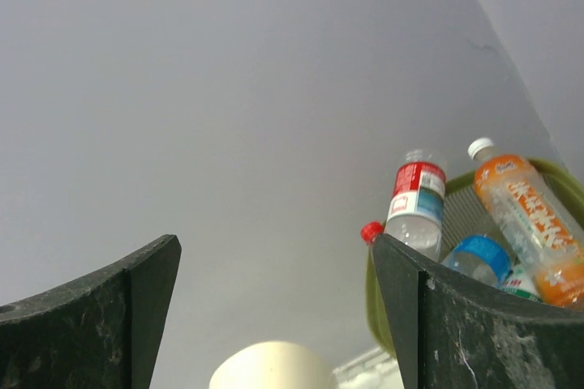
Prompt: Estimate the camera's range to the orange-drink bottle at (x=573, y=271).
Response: Looks like 305 mm.

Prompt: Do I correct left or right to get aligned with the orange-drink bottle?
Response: Pretty sure it's right.

